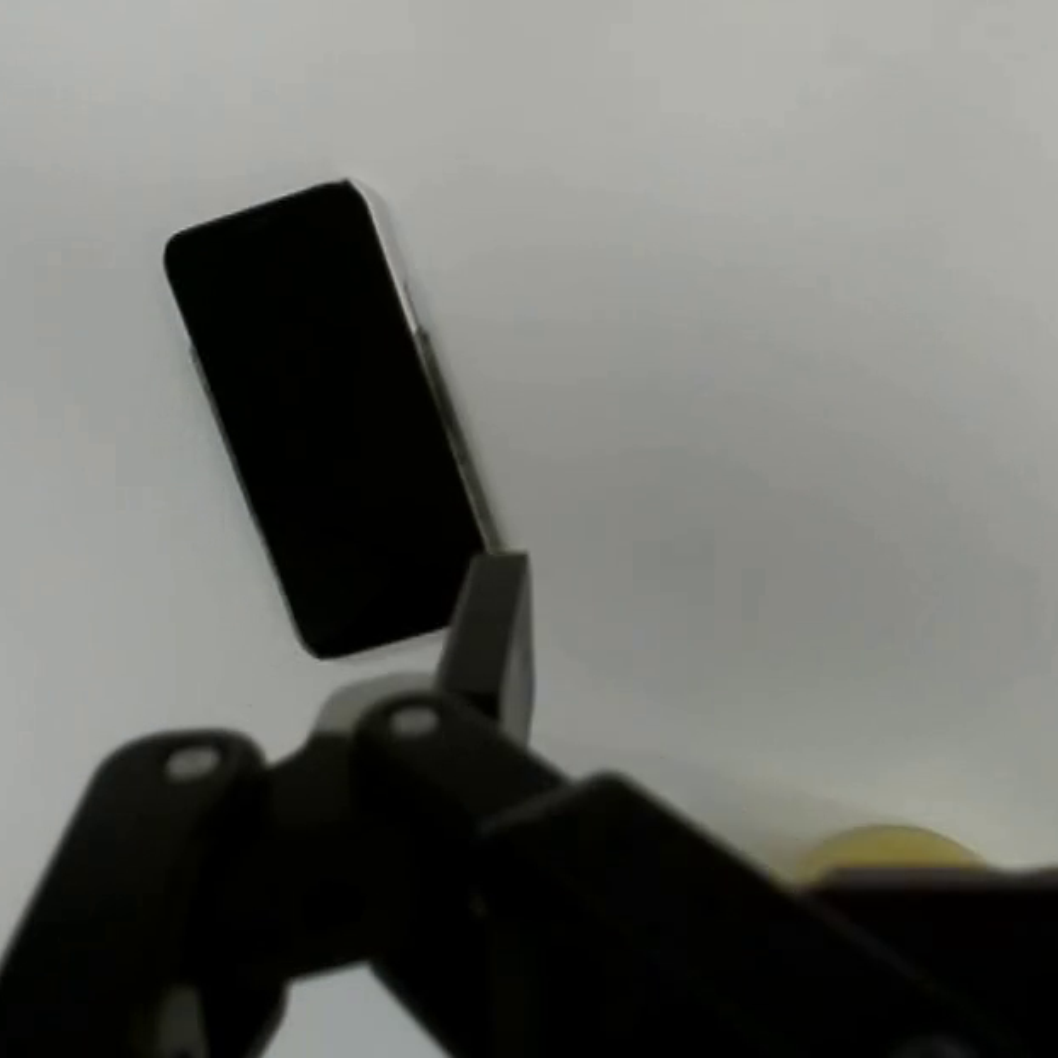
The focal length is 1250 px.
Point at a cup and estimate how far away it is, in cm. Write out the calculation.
Location: (887, 849)
Edges: (800, 857), (963, 845)
Size in pixels = sqrt((963 - 800)**2 + (857 - 845)**2) = 163 px
Physical size ~ 5.3 cm
Depth = focal length * physical size / size in pixels = 1250 * 5.3 / 163 = 40.6 cm
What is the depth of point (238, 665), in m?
0.43
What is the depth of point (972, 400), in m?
0.39
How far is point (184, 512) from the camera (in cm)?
42.1
